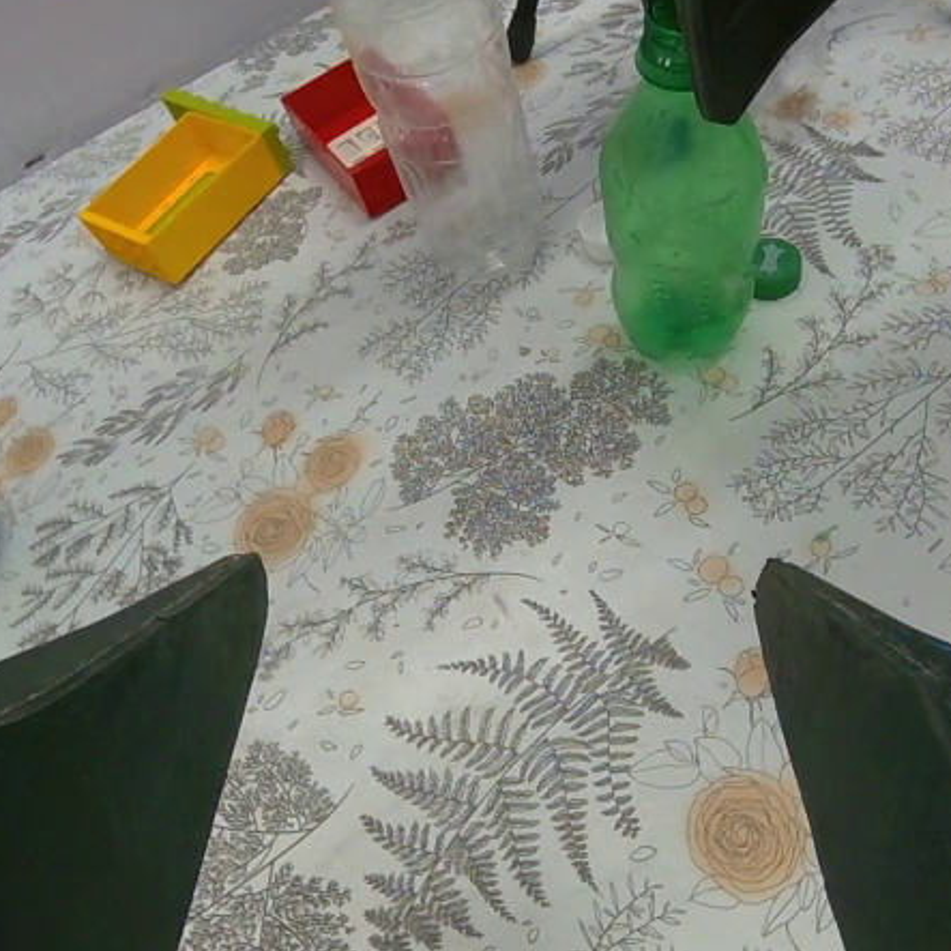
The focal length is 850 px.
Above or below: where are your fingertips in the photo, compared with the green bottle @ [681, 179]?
Below
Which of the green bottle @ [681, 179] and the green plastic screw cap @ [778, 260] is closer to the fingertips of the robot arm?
The green bottle
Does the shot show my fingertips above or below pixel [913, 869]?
Above
